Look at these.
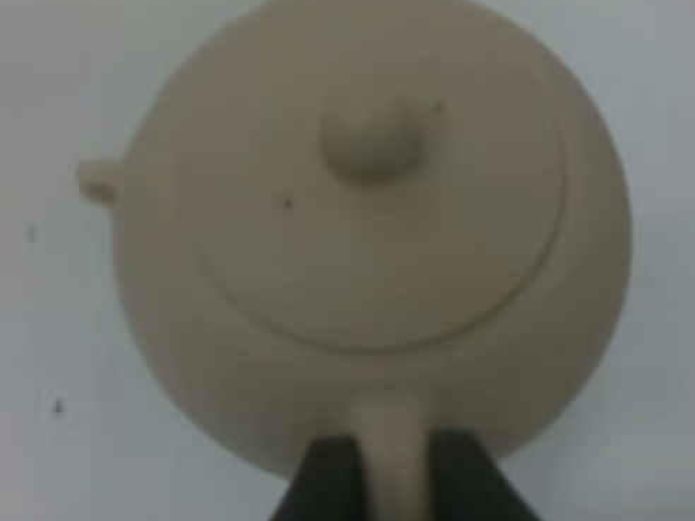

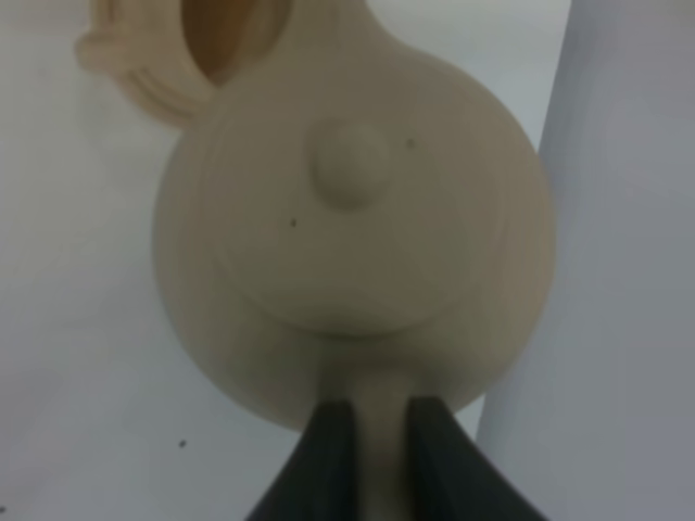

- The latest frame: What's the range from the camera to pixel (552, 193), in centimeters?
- 41.0 cm
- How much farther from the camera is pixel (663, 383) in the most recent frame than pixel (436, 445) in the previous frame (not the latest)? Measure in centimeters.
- 25.7 cm
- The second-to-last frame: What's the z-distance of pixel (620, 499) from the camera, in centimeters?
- 33.2 cm
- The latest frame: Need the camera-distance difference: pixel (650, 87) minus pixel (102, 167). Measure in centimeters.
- 14.0 cm
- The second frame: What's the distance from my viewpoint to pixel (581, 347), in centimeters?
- 40.6 cm
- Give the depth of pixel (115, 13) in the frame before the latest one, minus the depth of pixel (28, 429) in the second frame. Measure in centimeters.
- 13.4 cm
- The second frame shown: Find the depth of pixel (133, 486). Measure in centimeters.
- 27.2 cm
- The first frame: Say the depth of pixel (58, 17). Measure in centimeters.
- 36.4 cm
